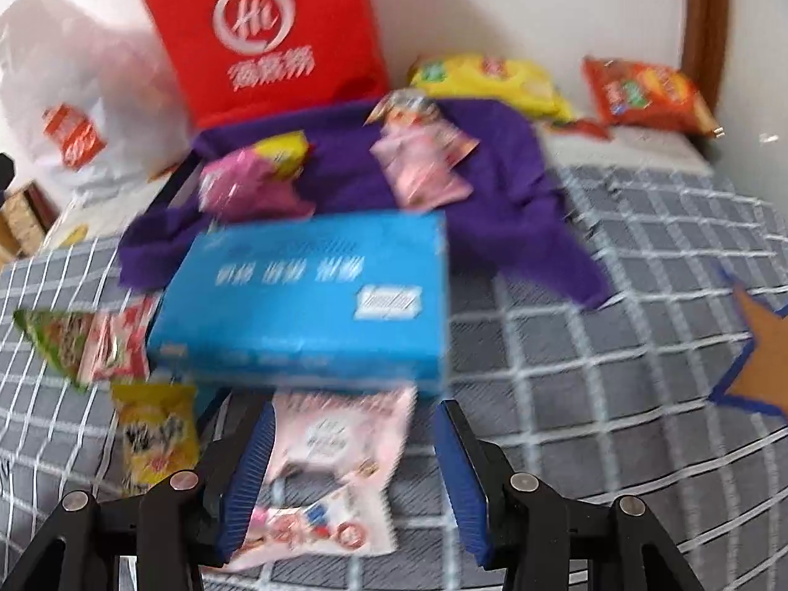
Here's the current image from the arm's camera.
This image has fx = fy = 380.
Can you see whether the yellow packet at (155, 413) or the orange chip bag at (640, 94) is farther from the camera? the orange chip bag
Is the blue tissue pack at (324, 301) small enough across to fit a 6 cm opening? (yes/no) no
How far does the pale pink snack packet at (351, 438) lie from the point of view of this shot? ~17.4 cm
